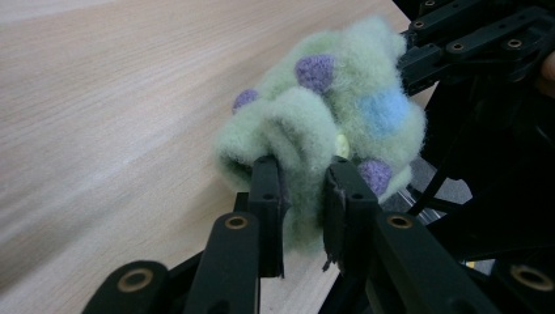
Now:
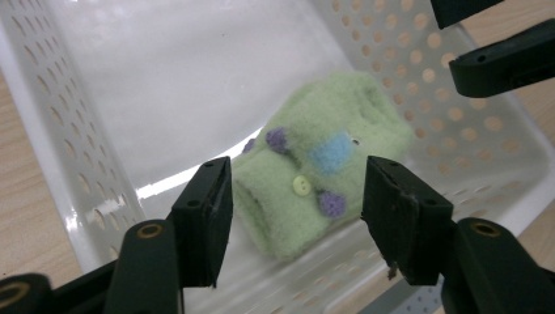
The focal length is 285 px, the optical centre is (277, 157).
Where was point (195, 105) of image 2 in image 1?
out of view
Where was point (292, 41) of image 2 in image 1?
out of view
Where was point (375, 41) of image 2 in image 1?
out of view
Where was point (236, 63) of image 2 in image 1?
out of view
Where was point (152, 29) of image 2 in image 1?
out of view
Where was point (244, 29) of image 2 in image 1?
out of view
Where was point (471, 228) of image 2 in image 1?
on the gripper
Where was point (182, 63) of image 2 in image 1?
out of view
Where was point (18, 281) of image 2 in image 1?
on the gripper
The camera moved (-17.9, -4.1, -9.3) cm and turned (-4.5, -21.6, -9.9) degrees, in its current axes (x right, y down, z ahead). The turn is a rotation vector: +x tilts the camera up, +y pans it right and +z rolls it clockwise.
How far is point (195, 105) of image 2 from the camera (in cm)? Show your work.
In image 1: out of view, so can't triangulate
Depth by eye: about 19.6 cm
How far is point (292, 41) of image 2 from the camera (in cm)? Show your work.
In image 1: out of view, so can't triangulate
Depth by eye: about 23.0 cm
